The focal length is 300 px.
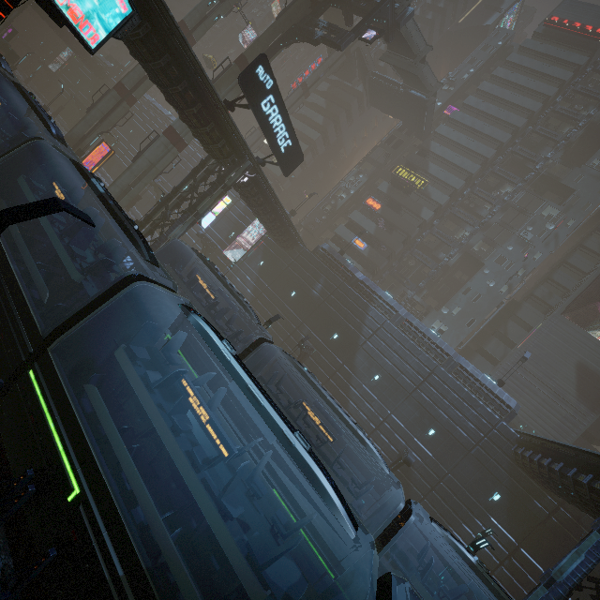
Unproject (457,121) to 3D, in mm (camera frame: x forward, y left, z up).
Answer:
(43969, -23015, 26175)

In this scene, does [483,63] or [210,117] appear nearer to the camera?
[210,117]

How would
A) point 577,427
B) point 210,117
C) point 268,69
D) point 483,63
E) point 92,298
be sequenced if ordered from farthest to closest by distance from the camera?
point 483,63 > point 577,427 > point 210,117 > point 268,69 > point 92,298

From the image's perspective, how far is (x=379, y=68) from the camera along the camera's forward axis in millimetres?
54312

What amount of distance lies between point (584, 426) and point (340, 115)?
182 feet

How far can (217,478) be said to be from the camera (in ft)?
22.1

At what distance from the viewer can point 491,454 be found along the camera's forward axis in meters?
23.7

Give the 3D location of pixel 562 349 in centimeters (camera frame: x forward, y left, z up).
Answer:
(3356, -2931, -551)

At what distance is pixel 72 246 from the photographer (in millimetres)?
8992

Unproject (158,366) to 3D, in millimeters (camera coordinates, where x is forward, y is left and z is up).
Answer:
(8273, 3891, -1823)

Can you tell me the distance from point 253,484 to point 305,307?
25.5 metres

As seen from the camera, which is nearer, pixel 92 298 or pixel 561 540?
pixel 92 298

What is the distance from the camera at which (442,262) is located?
39500mm

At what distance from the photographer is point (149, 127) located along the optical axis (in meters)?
48.3

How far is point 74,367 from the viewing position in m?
7.99

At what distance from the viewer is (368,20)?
25406mm

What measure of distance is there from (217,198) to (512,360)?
3605cm

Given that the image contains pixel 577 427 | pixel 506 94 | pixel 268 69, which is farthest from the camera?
pixel 506 94

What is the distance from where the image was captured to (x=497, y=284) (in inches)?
1524

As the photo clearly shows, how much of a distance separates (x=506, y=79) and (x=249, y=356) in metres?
56.1

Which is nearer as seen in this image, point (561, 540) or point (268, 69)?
point (268, 69)

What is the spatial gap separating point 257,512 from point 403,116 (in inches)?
2101

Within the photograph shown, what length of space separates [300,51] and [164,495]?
90.3 metres
